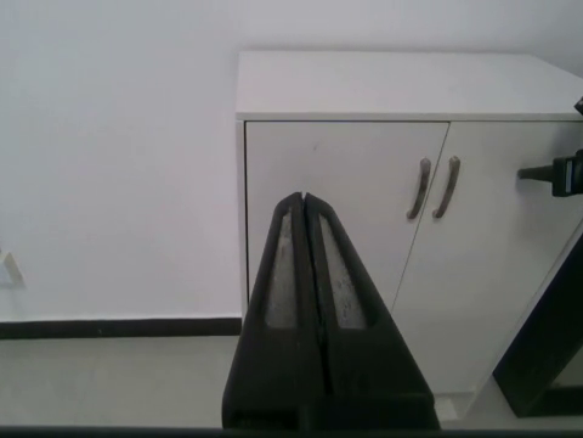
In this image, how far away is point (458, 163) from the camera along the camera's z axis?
47.8 centimetres

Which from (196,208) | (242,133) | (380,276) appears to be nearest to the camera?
(242,133)

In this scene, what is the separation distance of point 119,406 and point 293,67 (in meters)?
0.811

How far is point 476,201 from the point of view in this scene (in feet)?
1.708

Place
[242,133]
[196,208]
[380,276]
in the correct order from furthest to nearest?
[196,208], [380,276], [242,133]

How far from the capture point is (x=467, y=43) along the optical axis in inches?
25.91

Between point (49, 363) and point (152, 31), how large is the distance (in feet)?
2.667

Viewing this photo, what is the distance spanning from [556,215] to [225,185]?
53.2cm

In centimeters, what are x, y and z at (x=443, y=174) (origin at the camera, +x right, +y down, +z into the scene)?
(18.2, -5.3, 49.0)

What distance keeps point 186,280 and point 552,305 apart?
0.754m

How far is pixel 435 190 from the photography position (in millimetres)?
504

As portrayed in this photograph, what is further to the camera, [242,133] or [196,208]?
[196,208]

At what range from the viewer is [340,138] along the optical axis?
44.1 cm

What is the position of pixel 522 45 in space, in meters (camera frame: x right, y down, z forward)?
(0.377, -0.283, 0.672)

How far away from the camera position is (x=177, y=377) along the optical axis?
0.931 metres

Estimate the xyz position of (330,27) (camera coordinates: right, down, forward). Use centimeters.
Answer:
(6.0, -29.5, 62.1)

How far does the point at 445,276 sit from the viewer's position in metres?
0.603

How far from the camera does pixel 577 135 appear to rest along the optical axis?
47.7 centimetres

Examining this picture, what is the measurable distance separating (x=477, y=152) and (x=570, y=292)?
0.442m

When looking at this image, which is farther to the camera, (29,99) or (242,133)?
(29,99)

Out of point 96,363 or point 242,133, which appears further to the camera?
point 96,363

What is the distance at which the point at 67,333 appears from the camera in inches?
38.00

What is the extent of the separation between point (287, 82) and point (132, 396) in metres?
0.789
